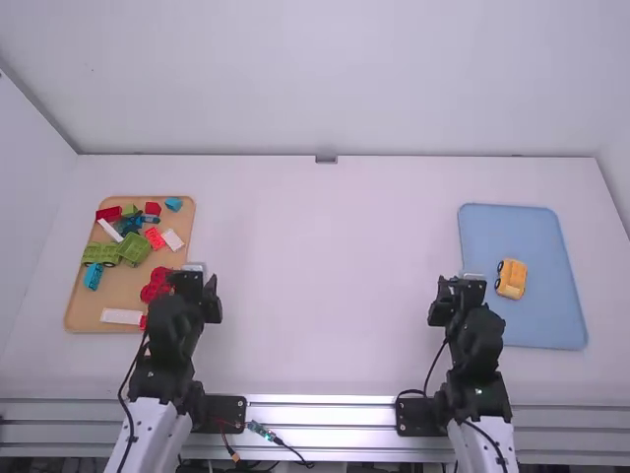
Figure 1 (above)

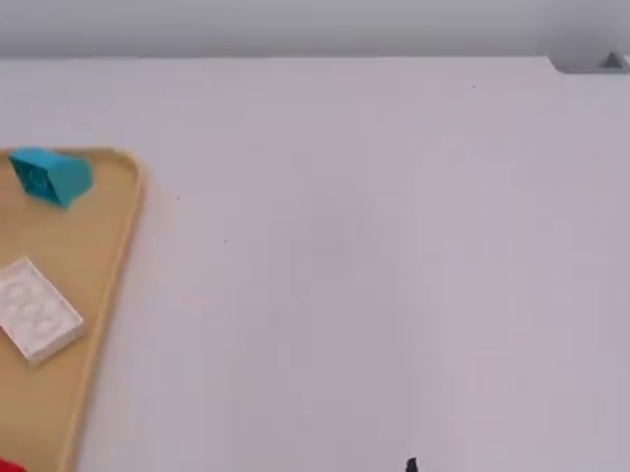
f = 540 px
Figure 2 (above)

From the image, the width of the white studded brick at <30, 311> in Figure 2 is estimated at 3.3 cm.
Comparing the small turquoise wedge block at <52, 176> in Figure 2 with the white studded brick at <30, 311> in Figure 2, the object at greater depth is the small turquoise wedge block.
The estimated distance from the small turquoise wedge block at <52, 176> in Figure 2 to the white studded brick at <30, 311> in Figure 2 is 9.9 cm.
